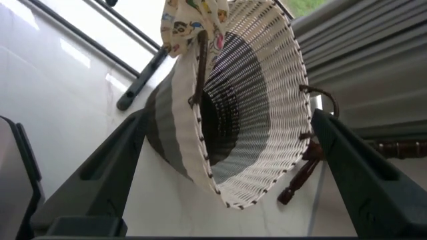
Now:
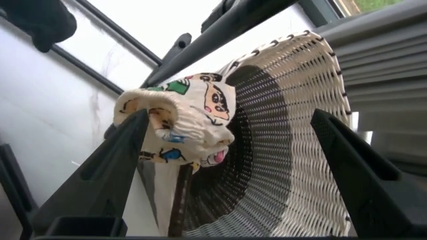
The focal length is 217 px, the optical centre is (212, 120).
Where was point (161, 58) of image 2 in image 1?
[160, 45]
